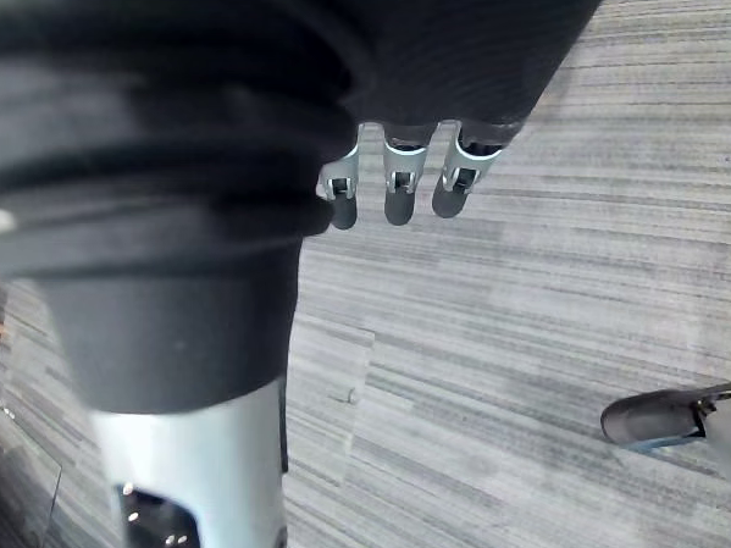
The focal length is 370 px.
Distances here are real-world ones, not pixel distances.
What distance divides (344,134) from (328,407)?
70.6 cm

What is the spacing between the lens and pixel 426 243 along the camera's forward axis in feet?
2.234

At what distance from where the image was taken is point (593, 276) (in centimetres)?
55.9

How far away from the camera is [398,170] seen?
0.165 meters

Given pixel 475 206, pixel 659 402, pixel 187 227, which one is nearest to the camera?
pixel 187 227

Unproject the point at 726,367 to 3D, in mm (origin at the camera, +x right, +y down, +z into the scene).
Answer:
(464, 121, 474)

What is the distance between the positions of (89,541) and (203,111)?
142.8cm

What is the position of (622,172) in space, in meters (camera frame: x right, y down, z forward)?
(0.382, -0.150, 0.568)

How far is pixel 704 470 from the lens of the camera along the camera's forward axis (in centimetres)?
46.1

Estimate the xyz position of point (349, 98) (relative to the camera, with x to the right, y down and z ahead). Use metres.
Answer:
(-0.003, -0.031, 0.068)

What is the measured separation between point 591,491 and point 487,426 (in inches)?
6.04

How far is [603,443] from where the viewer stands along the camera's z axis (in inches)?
20.16

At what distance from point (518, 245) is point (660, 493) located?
38.7 cm

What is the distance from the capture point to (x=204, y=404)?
1.97 inches

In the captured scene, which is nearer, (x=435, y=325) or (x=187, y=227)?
(x=187, y=227)

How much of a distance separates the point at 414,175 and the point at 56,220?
0.146 metres

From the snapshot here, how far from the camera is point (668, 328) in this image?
509mm

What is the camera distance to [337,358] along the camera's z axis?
718 mm

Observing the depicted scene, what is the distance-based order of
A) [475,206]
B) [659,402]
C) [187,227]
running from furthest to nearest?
[475,206] → [659,402] → [187,227]

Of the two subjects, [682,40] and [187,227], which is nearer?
[187,227]

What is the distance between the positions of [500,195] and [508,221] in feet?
0.155

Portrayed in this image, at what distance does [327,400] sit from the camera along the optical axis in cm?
71.1

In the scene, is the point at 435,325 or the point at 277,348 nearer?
the point at 277,348
